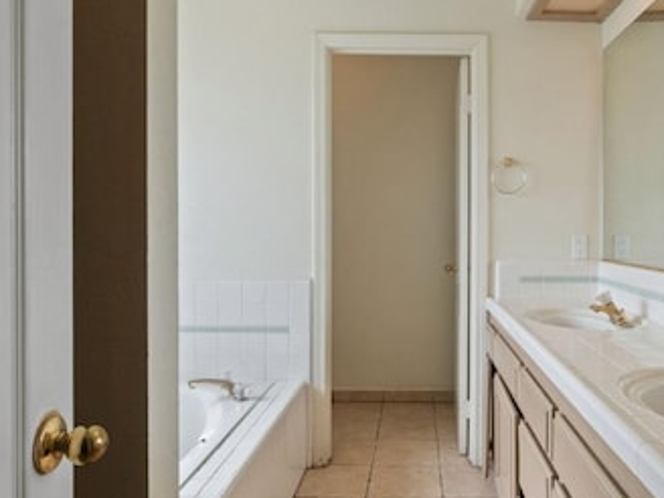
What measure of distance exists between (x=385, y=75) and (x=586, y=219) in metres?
1.85

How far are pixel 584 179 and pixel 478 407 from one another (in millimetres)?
1283

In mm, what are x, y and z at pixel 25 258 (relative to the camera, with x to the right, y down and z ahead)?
(-350, 9, 731)

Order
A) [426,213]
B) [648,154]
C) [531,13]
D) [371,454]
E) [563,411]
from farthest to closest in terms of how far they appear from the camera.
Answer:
[426,213]
[371,454]
[531,13]
[648,154]
[563,411]

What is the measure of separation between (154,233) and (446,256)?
3.09 metres

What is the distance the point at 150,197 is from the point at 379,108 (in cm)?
309

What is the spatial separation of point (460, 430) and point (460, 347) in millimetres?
444

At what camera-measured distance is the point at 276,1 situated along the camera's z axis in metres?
2.95

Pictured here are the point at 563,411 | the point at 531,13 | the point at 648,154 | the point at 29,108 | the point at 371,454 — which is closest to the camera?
the point at 29,108

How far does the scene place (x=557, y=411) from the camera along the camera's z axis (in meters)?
1.38

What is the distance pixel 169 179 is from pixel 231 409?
169cm

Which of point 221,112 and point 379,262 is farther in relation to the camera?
point 379,262

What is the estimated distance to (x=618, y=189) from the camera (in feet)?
8.22

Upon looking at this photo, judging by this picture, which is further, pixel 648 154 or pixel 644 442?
pixel 648 154

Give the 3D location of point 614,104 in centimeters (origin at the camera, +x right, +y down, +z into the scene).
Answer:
(135, -69, 254)

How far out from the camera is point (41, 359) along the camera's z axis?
2.51 ft

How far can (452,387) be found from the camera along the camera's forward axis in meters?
3.95

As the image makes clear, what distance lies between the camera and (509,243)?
2804mm

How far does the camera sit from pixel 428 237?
13.1 ft

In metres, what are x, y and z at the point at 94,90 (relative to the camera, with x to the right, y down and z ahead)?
(-0.40, -0.27, 1.04)

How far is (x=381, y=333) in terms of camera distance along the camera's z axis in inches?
160

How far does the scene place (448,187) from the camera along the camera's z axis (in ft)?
13.0

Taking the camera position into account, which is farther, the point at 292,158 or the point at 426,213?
the point at 426,213
